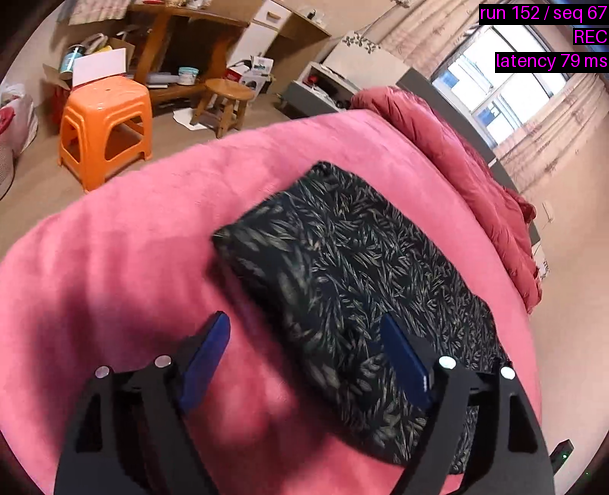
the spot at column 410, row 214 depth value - 29 centimeters
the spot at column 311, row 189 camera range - 17 centimeters
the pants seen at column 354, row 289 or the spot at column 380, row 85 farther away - the spot at column 380, row 85
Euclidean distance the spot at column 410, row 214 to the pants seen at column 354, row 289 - 21 centimeters
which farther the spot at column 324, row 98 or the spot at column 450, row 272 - the spot at column 324, row 98
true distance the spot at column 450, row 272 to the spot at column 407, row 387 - 19 centimeters
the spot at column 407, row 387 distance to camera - 7 centimeters
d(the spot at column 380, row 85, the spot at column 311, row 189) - 167 centimeters
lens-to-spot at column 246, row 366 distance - 10 centimeters
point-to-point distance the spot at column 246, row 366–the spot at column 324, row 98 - 155 centimeters
